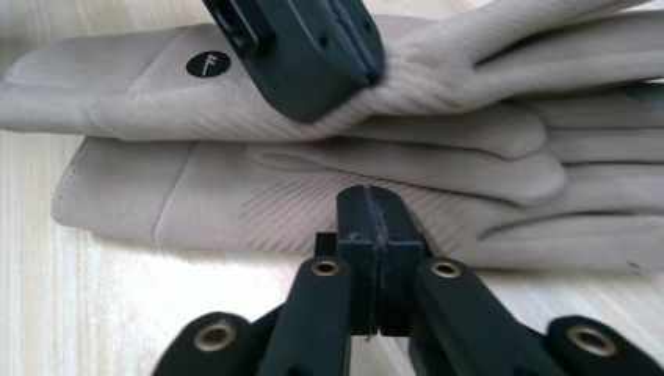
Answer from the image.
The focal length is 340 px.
The point at x=54, y=39 vs the point at x=483, y=209, which is nearer the lens? point at x=483, y=209
The point at x=562, y=30 vs the point at x=173, y=149, which is nearer the lens? point at x=562, y=30
how far away is the point at x=660, y=102 from the camera in this shot
(in cm) Leave out the unit. 9.7
If I'm looking through this camera, how far away is the point at x=553, y=198, in cm? Leave out the unit. 8.9
Can you estimate how far the point at x=54, y=39 is from the point at x=173, y=149, in cm? Leave out the unit. 16.3
